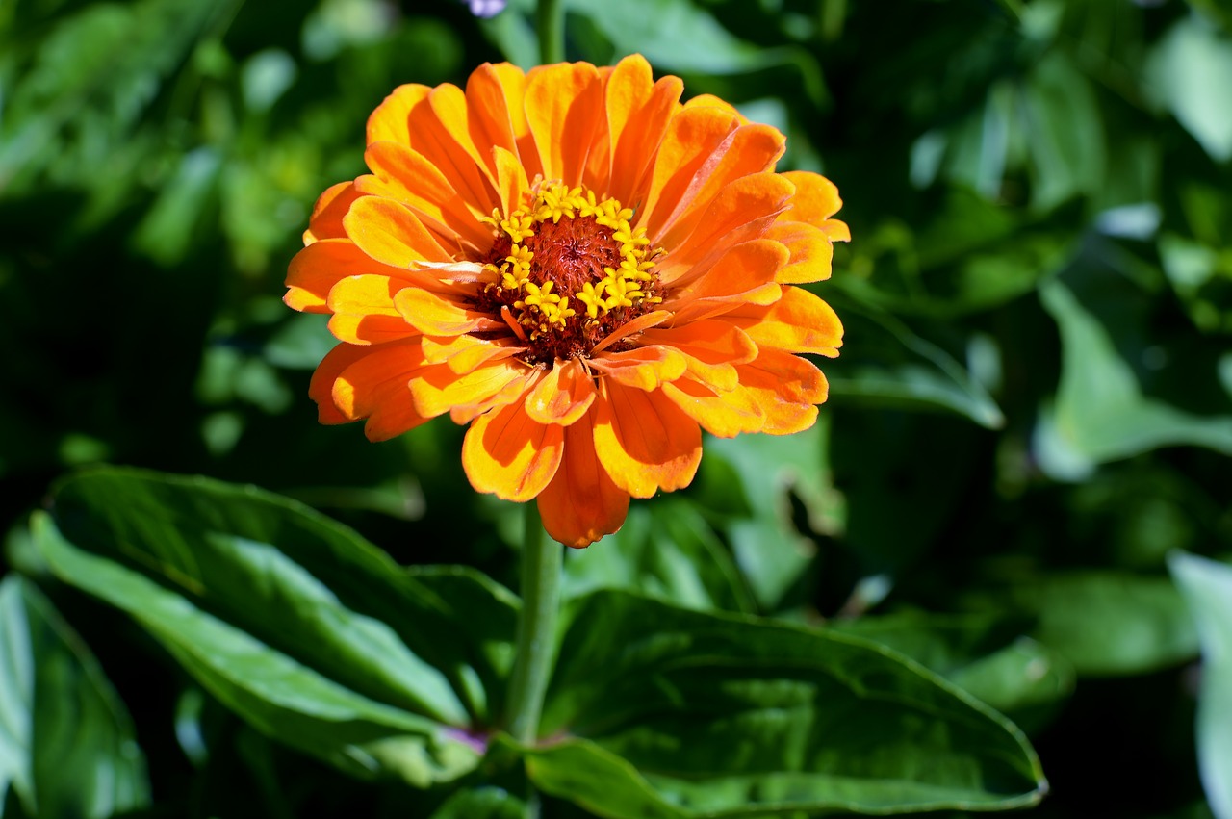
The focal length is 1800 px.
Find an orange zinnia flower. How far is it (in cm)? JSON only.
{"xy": [572, 283], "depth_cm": 22.2}
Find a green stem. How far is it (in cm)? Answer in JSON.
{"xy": [535, 628], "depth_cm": 22.3}
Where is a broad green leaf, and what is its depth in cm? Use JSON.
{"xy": [760, 721], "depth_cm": 24.7}
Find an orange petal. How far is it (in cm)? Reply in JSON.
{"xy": [636, 121], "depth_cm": 21.8}
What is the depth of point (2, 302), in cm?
30.8
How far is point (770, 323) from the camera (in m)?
0.205
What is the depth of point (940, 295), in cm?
31.3
